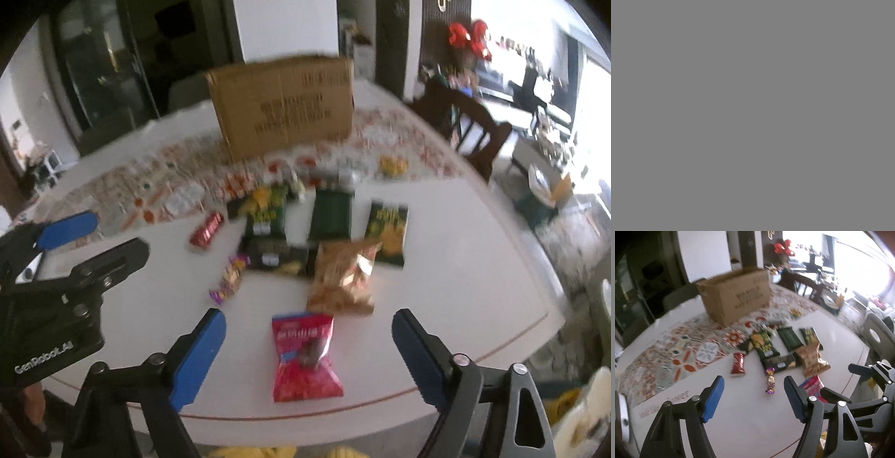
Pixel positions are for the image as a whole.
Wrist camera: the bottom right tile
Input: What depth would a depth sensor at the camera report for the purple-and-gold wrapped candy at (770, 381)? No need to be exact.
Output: Depth: 8 inches.
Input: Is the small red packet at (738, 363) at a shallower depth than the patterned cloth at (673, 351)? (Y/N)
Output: Y
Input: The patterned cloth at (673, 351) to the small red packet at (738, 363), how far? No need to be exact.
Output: Roughly 10 inches.
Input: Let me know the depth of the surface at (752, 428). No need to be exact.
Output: 7 inches or so.
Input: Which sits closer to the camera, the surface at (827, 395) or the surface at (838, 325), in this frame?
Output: I'd say the surface at (827, 395).
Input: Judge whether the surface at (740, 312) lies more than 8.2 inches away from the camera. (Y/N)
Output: Y
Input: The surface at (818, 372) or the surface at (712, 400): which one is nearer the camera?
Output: The surface at (712, 400) is closer to the camera.
